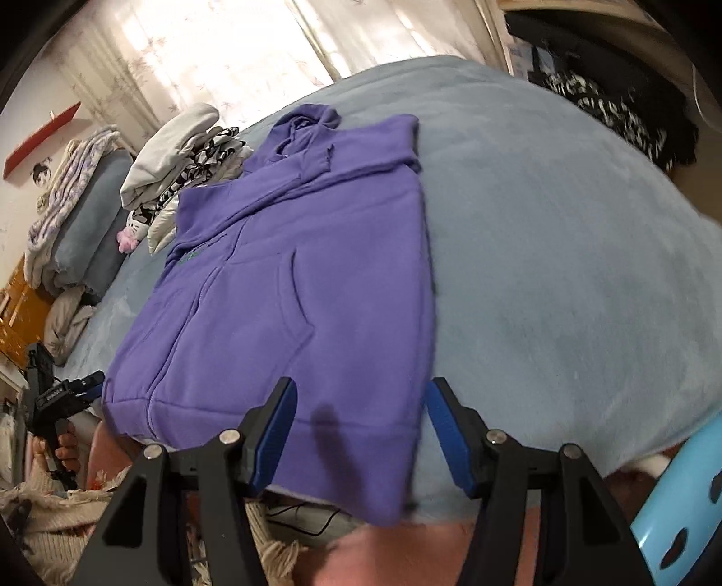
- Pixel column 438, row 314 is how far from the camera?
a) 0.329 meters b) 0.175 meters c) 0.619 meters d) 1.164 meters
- b
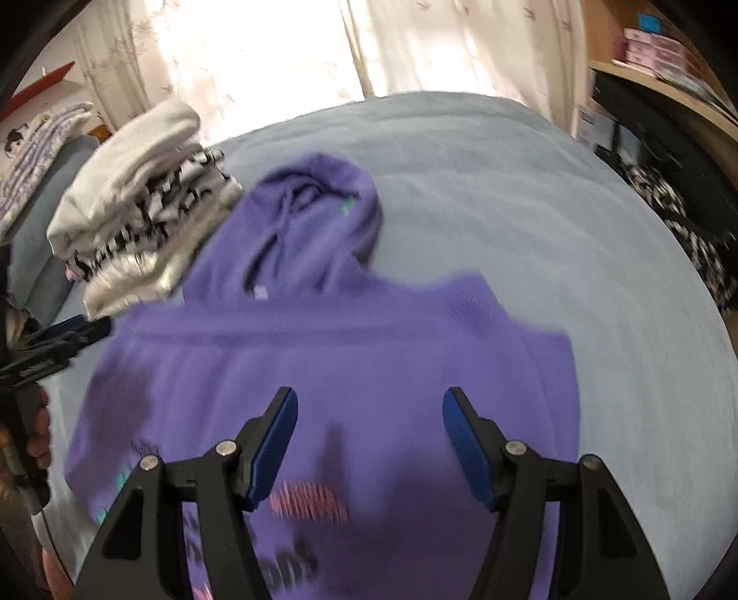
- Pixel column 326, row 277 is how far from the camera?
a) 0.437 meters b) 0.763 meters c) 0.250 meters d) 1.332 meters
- c
